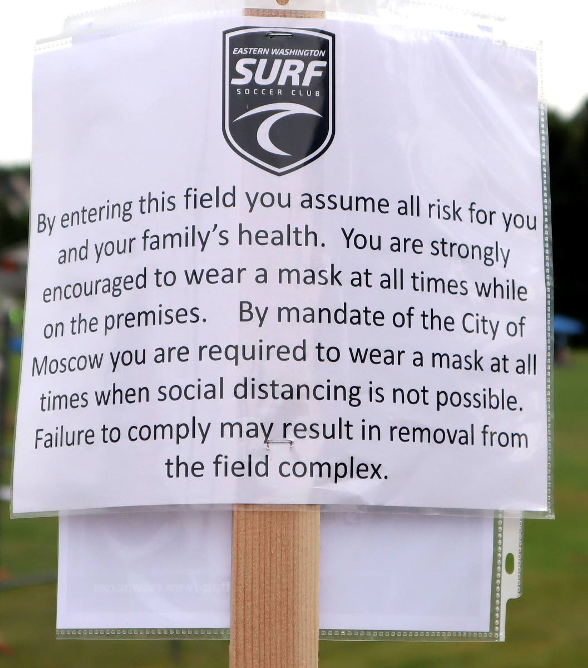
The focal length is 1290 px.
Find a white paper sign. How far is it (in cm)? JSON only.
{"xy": [285, 271], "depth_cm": 64.2}
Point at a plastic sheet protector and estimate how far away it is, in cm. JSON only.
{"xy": [354, 555], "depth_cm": 65.7}
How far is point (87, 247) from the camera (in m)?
0.67
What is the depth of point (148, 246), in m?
0.66
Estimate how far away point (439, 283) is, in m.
0.66
